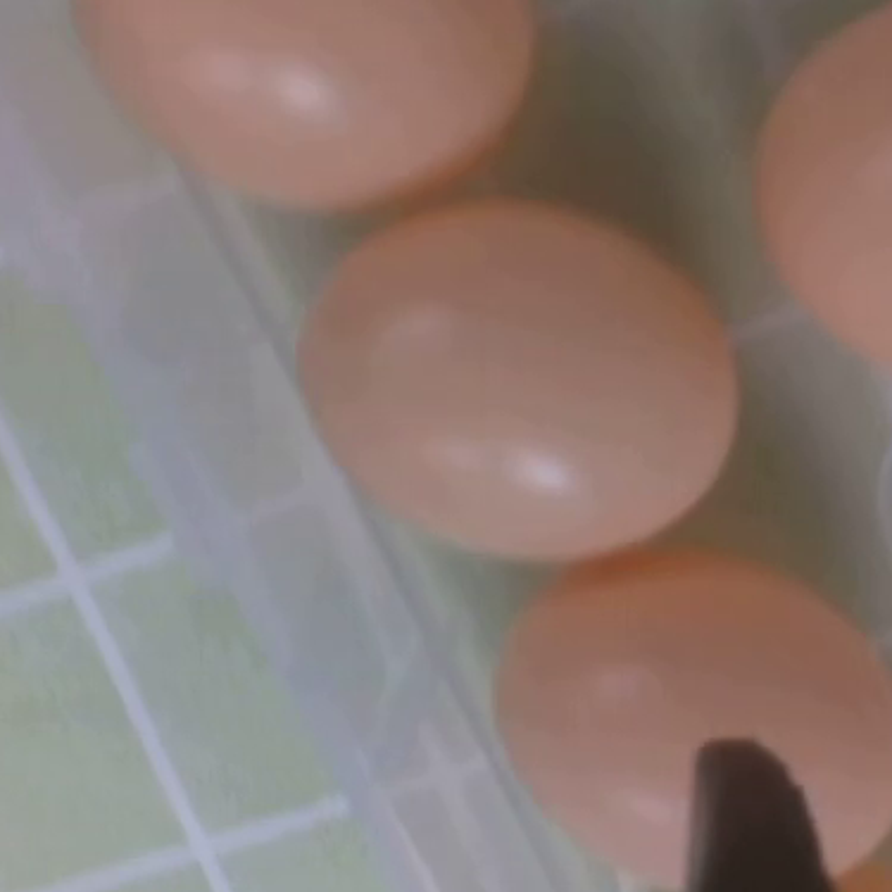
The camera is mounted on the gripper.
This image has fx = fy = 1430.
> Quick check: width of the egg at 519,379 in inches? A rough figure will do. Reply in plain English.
Probably around 2 inches.
